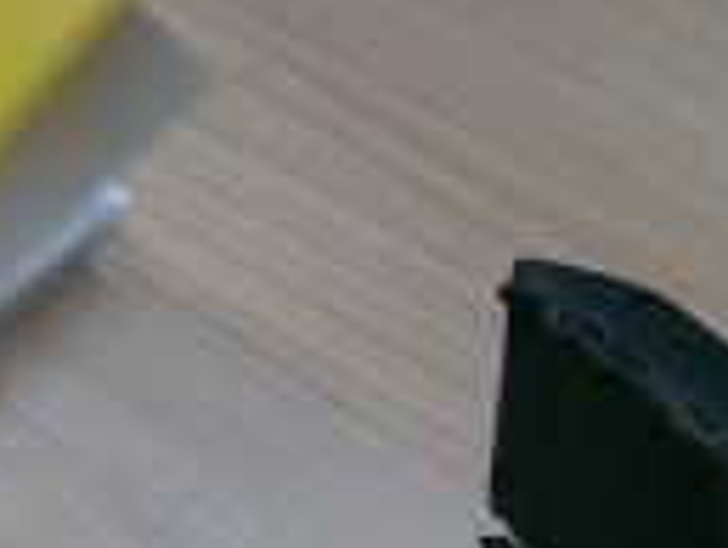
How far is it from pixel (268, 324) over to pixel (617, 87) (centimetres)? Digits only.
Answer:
12.4
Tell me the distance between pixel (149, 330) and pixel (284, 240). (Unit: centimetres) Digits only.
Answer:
3.7
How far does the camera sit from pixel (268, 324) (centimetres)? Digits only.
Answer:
21.6
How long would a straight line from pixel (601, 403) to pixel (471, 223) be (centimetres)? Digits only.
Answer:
16.6
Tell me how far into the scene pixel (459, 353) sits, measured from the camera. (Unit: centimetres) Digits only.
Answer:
22.7
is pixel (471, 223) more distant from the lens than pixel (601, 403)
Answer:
yes
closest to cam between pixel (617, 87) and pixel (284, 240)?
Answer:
pixel (284, 240)
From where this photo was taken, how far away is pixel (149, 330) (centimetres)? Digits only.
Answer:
20.6
